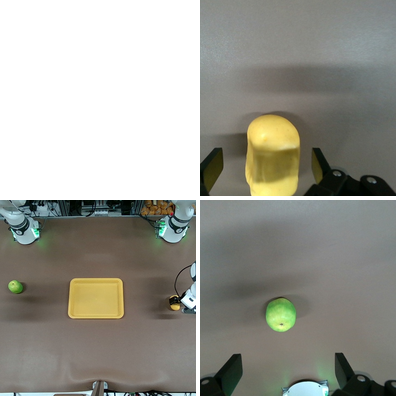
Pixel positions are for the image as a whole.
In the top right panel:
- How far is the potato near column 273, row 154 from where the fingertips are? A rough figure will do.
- 2 centimeters
